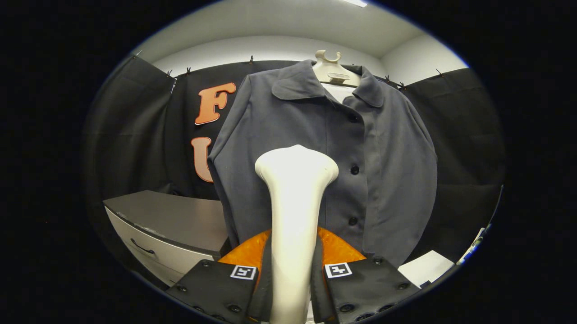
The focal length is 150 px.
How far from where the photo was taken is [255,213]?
0.199 meters

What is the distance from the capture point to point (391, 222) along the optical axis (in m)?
0.209

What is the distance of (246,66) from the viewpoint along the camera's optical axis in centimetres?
85.4

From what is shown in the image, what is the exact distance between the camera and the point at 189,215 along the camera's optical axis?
30.0cm

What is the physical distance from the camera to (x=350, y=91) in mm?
232

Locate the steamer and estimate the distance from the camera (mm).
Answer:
(295, 211), 113 mm

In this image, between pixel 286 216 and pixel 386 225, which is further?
pixel 386 225

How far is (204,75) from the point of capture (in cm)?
81.5

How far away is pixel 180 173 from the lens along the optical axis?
2.828 ft

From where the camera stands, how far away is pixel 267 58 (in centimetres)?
89.3

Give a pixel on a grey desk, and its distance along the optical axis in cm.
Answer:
(176, 221), 25.3 cm

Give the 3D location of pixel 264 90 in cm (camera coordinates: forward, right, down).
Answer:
(22.5, -4.7, -15.7)

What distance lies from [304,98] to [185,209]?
44.6 cm

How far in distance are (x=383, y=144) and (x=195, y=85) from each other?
4.299 ft

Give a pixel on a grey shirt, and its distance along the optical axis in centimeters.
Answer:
(374, 148), 22.0 centimeters

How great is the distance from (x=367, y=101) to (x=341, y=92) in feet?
0.174

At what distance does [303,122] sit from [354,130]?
8.4cm

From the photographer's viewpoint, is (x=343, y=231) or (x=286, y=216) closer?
(x=286, y=216)

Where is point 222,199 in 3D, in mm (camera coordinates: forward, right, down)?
(197, -102, 53)

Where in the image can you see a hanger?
[332,67]

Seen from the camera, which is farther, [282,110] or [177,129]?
[177,129]
